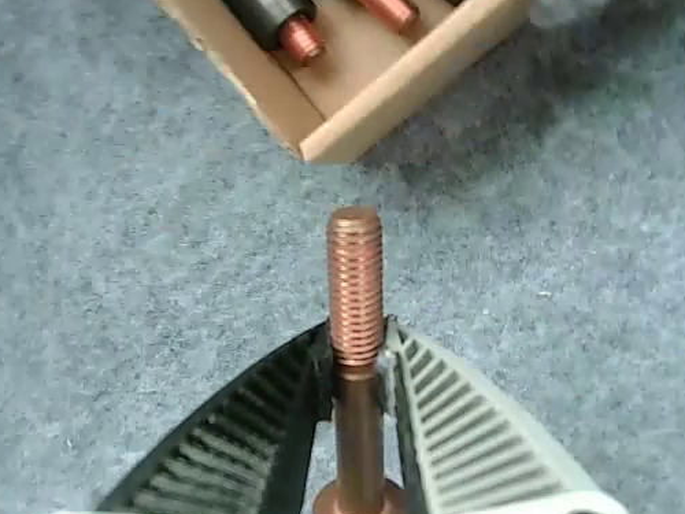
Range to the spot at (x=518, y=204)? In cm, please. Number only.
17.4
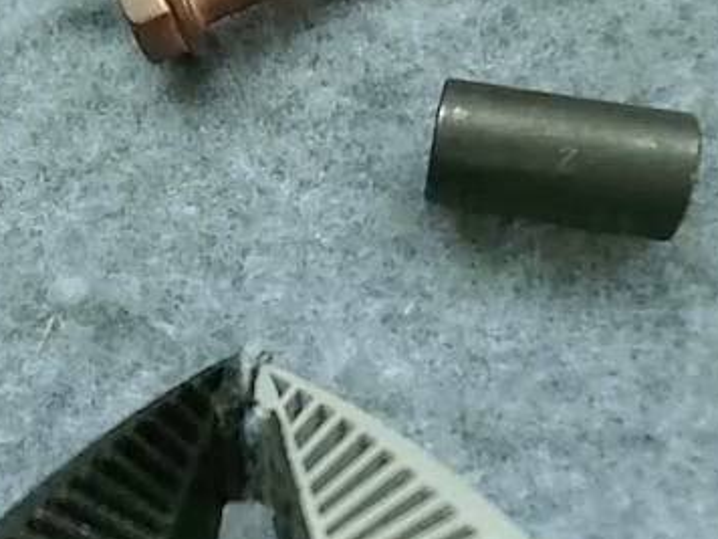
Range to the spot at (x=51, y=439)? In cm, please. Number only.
14.1
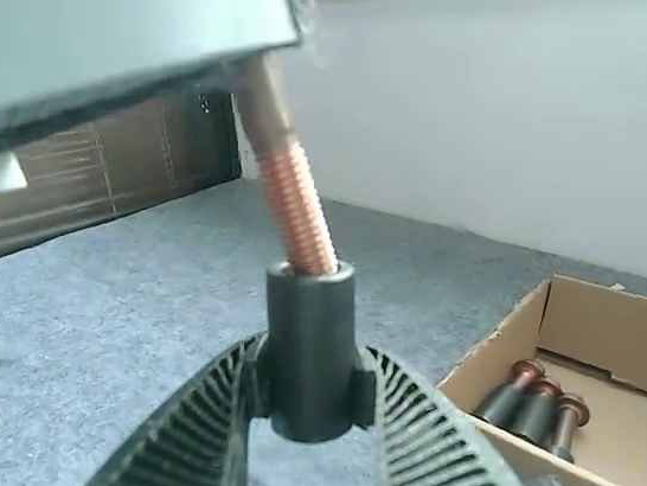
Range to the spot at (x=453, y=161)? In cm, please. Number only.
54.3
